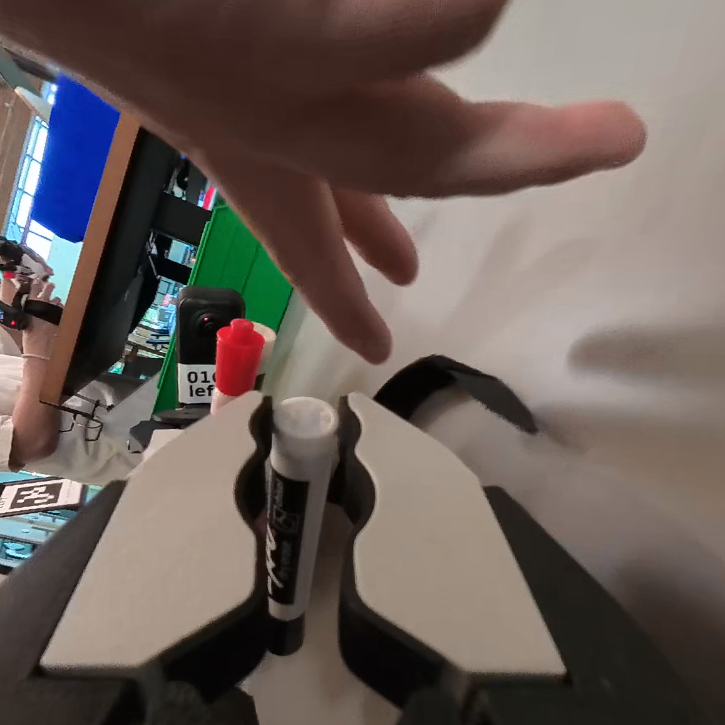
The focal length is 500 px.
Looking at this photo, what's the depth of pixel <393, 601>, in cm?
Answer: 7.0 cm
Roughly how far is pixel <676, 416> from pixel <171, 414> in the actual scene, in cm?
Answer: 26.9 cm
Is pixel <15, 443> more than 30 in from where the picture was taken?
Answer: yes
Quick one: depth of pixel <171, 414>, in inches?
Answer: 12.2 in
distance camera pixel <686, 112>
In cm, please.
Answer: 16.0 cm
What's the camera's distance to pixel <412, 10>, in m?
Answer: 0.084 m
